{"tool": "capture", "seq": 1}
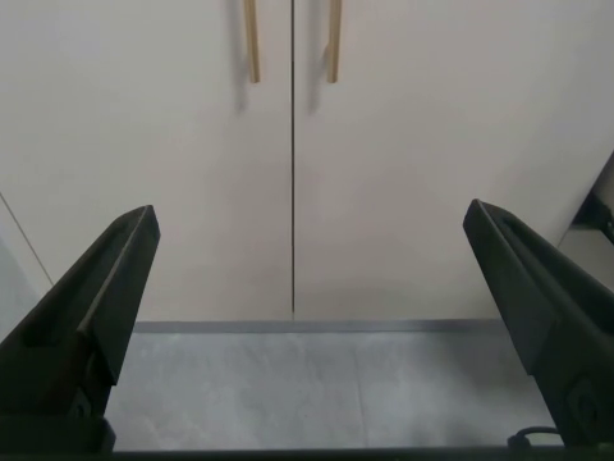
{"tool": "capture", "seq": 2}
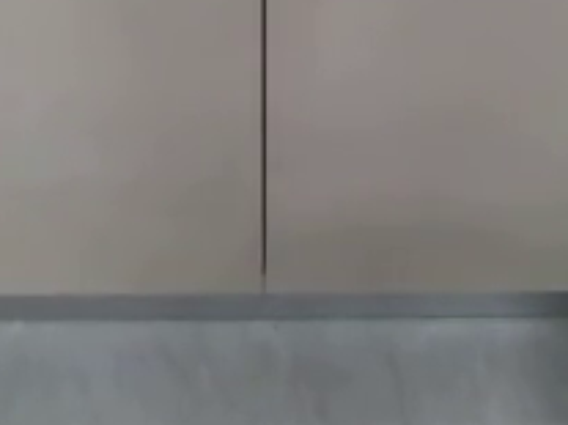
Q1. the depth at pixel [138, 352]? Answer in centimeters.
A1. 77.5 cm.

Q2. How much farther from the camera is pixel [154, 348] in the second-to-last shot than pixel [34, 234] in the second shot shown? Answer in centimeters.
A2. 11.4 cm.

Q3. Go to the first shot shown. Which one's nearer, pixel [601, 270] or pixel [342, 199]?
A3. Pixel [342, 199].

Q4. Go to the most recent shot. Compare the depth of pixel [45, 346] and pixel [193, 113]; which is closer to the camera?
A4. Pixel [193, 113].

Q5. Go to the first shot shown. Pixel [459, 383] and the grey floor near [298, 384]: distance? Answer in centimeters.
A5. 28.1 cm.

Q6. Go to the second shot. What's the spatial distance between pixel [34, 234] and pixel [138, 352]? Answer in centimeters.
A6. 18.5 cm.

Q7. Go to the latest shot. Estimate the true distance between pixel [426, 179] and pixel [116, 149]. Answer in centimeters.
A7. 20.8 cm.

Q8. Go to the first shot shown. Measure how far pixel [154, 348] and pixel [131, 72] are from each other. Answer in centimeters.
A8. 51.2 cm.

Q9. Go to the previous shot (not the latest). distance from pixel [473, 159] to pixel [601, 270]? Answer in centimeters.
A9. 33.7 cm.

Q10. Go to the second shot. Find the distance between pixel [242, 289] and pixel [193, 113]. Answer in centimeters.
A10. 18.5 cm.

